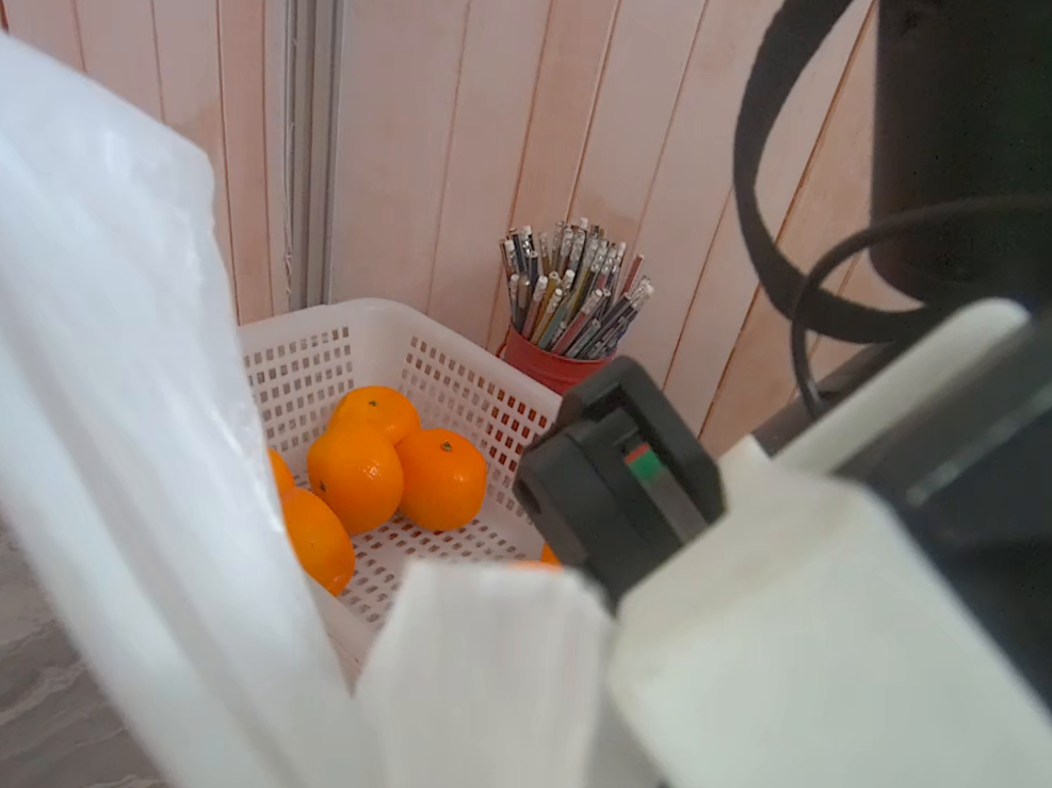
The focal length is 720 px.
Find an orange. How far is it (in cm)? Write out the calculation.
Location: (441, 458)
Edges: (439, 431), (448, 529)
Span in the image = sqrt((448 - 439)^2 + (529 - 431)^2) = 98 px
Physical span ≈ 6.8 cm
Depth = focal length * physical span / span in the image = 720 * 6.8 / 98 = 50.0 cm
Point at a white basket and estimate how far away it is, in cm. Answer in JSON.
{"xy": [321, 351], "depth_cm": 55.6}
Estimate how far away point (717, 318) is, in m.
0.65
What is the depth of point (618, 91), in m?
0.59
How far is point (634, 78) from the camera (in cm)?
58.3
